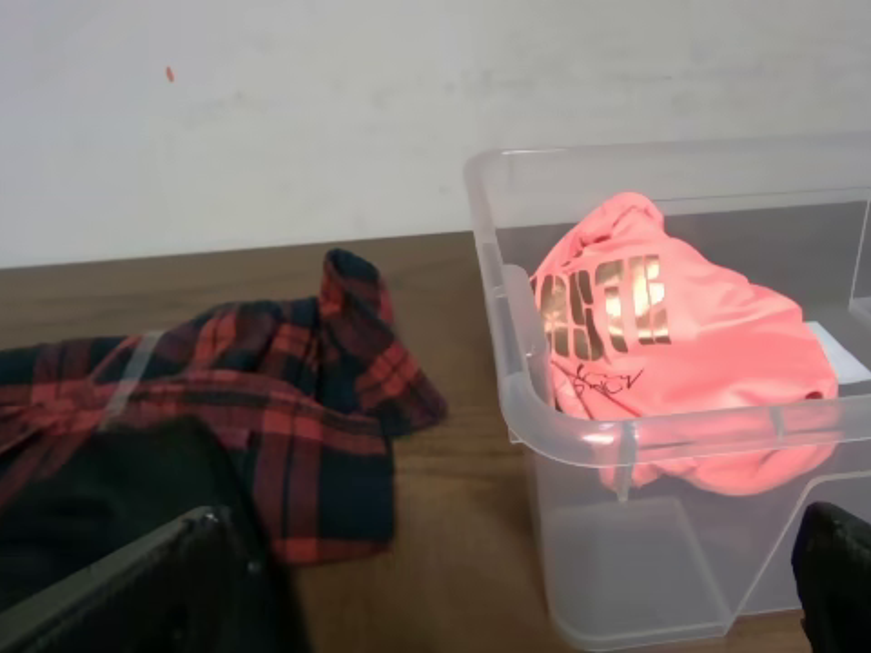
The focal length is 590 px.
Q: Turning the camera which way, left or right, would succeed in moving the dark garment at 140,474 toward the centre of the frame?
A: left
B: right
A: A: left
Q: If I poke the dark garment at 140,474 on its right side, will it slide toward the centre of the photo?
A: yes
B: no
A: B: no
